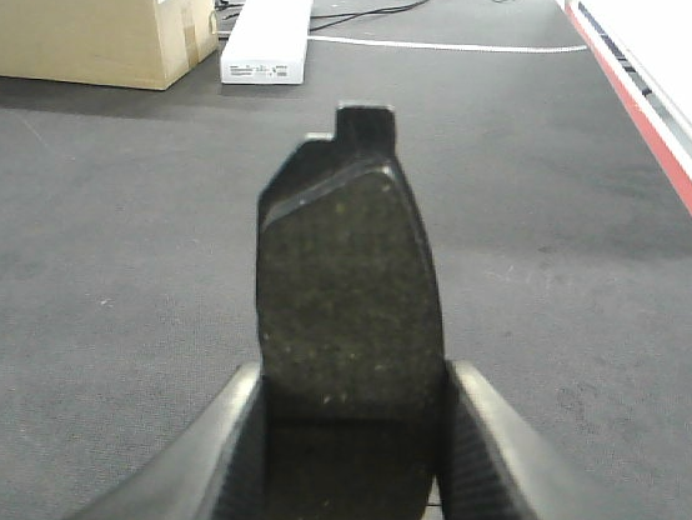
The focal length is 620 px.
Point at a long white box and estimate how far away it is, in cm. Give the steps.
Pixel: (264, 51)
Edge pixels: (231, 33), (307, 33)
Apparent size = 307 - 231 = 76 px
Actual size ≈ 14.0 cm
Depth = focal length · actual size / apparent size = 620 · 14.0 / 76 = 114.2 cm
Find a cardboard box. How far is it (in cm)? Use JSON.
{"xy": [136, 30], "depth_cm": 97.8}
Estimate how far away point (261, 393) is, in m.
0.110
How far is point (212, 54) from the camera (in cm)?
119.2
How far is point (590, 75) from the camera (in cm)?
112.6
